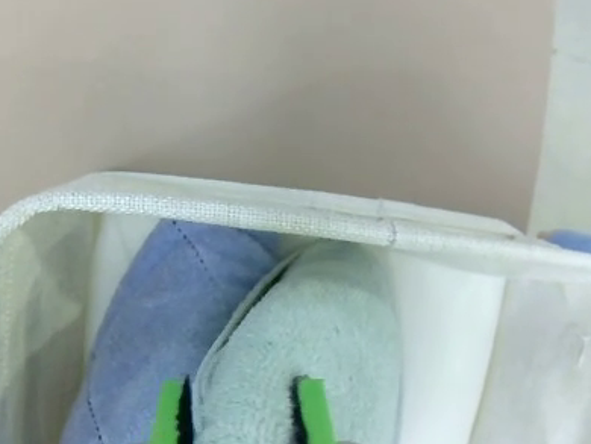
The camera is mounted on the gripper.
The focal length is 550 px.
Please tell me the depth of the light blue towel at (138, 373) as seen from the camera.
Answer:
9 in
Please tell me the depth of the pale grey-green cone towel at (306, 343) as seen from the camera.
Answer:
6 in
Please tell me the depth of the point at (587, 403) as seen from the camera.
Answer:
10 in
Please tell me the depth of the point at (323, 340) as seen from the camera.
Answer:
7 in
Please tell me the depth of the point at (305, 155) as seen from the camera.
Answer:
12 in
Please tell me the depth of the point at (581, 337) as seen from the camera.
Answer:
10 in
